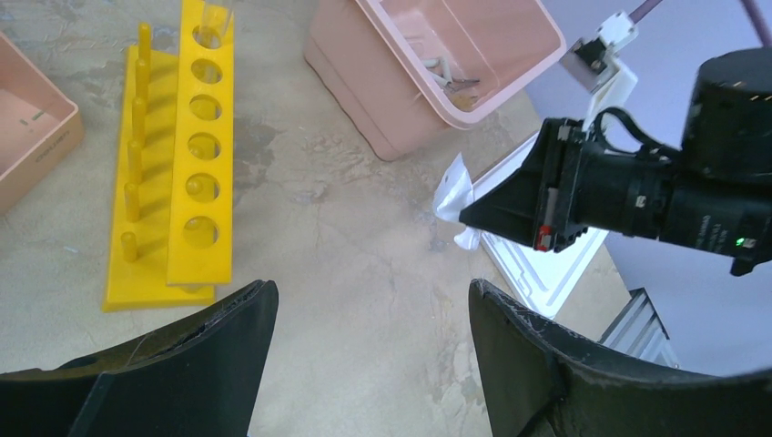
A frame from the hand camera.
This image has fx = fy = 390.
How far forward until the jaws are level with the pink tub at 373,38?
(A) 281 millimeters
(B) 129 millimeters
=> A
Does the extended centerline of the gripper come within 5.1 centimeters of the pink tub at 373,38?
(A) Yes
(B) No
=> A
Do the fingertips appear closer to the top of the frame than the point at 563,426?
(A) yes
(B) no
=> A
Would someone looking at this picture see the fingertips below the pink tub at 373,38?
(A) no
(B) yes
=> B
